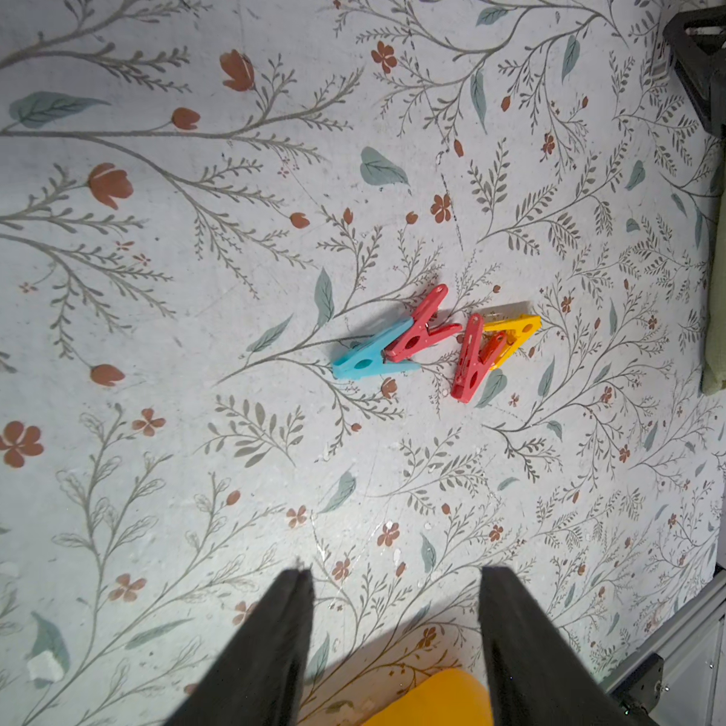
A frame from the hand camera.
Q1. Please say if the teal-blue plastic clothespin at column 359, row 364 is on the left or right of the tool.
1) right
2) left
A1. 2

Q2. Quick one: lateral offset from the jaws to the red plastic clothespin at column 420, row 336?
A2. right: 0.008 meters

Q3. Is the red plastic clothespin at column 420, row 336 beyond where the jaws end up after a 0.2 meters advance along their pointing direction?
1) Yes
2) No
A3. 2

